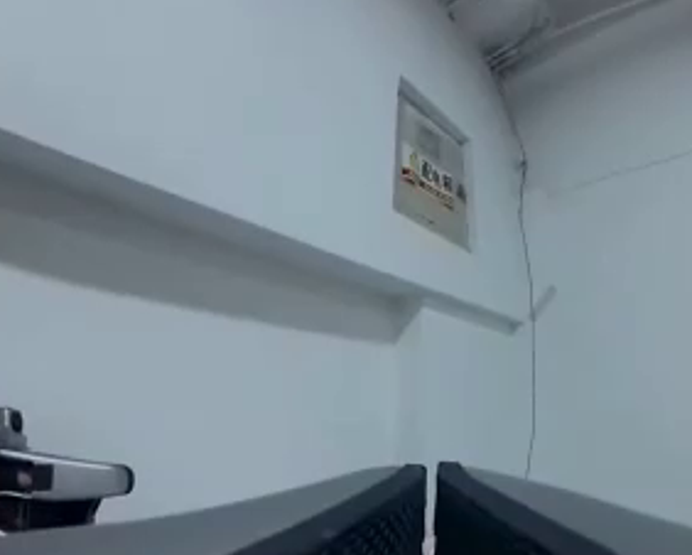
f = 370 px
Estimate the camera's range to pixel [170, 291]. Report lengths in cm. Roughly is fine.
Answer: 79 cm.
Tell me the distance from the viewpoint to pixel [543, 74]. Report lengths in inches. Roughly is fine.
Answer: 71 in.
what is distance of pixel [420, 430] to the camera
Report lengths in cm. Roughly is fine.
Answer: 104 cm.
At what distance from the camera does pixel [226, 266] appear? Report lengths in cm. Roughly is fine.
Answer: 88 cm.
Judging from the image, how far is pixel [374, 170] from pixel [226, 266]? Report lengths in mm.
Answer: 481 mm.
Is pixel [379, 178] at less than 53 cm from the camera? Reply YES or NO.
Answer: NO.
